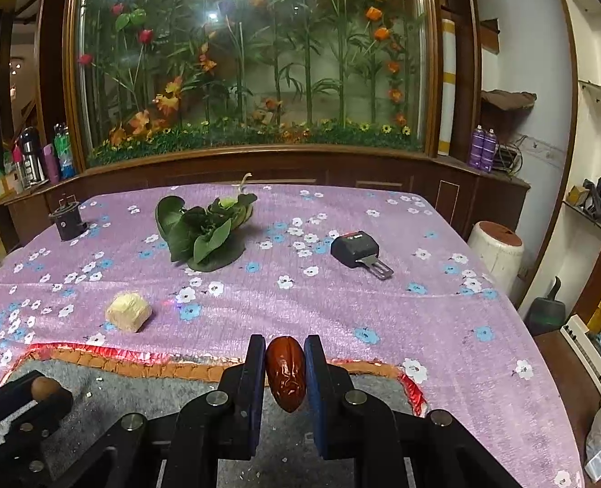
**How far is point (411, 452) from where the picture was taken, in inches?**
Approx. 2.2 inches.

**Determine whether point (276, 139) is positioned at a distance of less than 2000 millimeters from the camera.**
Yes.

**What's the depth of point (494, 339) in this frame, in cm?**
Approx. 22.4 centimeters.

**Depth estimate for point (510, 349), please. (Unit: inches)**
Approx. 8.2 inches.

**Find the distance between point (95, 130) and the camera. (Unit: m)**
Approx. 1.110 meters.

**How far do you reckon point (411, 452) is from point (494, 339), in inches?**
Approx. 9.5 inches.

